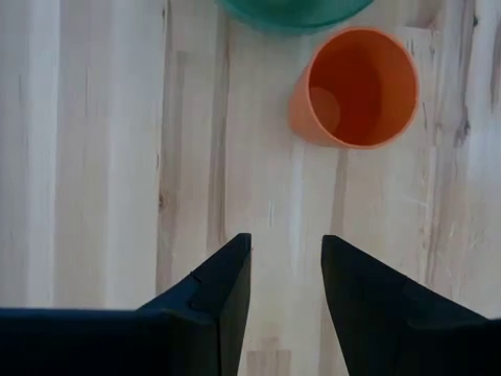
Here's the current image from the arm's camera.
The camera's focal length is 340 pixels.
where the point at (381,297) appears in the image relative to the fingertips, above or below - below
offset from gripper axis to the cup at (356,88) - 75 millimeters to the right / 40 millimeters up
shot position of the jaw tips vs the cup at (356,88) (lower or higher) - lower
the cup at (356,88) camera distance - 286 millimeters
